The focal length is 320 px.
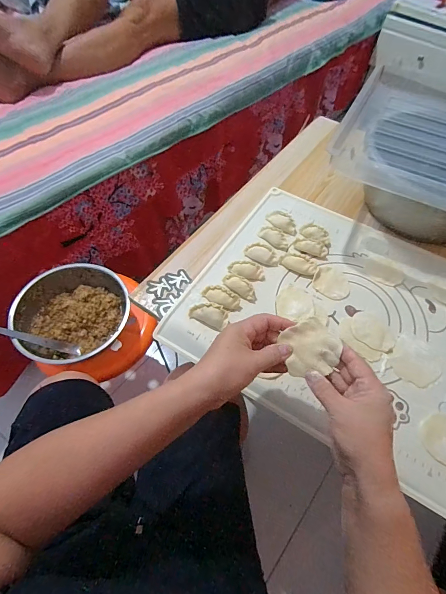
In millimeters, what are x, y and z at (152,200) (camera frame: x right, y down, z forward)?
(-205, -280, 938)

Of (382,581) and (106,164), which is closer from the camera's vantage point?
(382,581)

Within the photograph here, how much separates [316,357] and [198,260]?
27.5 cm

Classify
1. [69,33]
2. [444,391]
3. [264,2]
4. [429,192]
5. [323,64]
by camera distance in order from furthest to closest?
[323,64]
[264,2]
[69,33]
[429,192]
[444,391]

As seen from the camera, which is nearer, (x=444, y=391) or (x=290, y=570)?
(x=444, y=391)

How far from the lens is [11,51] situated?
82.1 centimetres

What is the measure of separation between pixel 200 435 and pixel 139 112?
32.82 inches

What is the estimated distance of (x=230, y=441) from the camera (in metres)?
0.479

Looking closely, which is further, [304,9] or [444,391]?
[304,9]

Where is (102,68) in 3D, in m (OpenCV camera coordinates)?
(-0.364, -0.689, 0.973)

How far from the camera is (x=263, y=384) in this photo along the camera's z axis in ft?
1.438

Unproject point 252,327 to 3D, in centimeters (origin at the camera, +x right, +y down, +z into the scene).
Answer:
(3.3, 3.4, 35.2)

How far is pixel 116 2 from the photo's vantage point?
115.3 cm

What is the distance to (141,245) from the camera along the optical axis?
988 mm

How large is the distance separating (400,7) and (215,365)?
6.244ft

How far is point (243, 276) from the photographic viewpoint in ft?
1.723

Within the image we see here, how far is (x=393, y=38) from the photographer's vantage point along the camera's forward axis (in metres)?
1.460

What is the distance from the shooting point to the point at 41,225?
0.717 m

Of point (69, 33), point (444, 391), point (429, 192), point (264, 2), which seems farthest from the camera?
point (264, 2)

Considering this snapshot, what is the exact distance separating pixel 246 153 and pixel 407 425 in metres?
1.061

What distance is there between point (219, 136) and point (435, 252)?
73.1 centimetres

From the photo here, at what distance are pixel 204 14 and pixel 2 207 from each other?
3.399 ft

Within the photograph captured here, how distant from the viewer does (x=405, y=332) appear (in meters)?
0.493
